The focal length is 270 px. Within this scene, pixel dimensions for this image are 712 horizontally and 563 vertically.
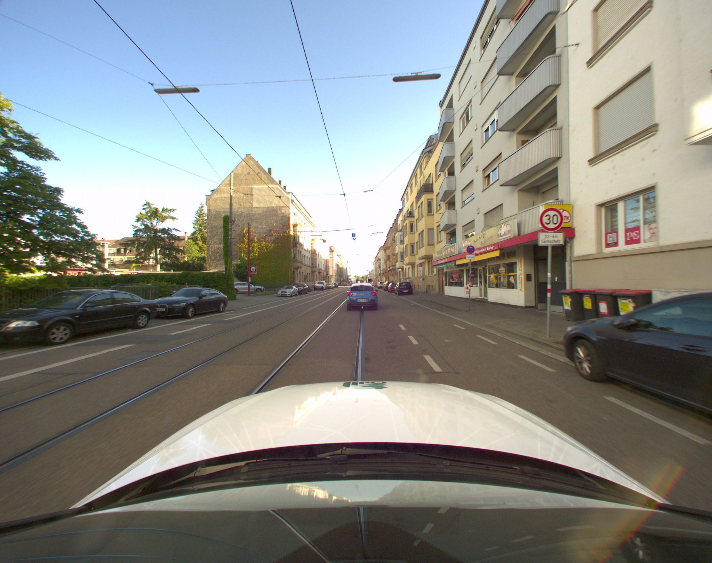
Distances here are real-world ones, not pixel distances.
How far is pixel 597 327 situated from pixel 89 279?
34108mm

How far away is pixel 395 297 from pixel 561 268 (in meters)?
17.3

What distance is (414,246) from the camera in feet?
129

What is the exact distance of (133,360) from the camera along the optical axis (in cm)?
566

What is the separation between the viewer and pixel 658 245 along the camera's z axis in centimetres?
686

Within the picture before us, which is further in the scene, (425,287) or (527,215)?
(425,287)

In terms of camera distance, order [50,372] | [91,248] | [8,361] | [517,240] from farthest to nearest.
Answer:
1. [91,248]
2. [517,240]
3. [8,361]
4. [50,372]

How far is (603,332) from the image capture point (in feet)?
12.7

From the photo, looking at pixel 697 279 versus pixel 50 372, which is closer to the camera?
pixel 50 372

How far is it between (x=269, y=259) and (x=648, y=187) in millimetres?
45178

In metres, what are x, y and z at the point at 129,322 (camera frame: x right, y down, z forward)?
(-8.29, 1.52, 9.54)

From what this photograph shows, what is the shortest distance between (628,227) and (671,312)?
7.33 metres

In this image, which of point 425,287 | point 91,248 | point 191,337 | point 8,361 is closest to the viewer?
point 8,361

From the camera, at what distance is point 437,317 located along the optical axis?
11.7m

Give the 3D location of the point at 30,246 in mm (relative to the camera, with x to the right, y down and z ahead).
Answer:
(-14188, -1415, 11435)

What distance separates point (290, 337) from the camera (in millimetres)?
7638

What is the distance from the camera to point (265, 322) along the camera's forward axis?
433 inches

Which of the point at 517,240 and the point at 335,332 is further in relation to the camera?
the point at 517,240

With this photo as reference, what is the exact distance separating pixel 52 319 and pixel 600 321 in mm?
12337

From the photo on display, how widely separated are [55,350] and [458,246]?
21779 millimetres

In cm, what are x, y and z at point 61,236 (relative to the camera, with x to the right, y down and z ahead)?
(-1224, -176, 1090)

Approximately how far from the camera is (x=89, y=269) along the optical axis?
12977 millimetres

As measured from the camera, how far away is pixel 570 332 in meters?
4.44
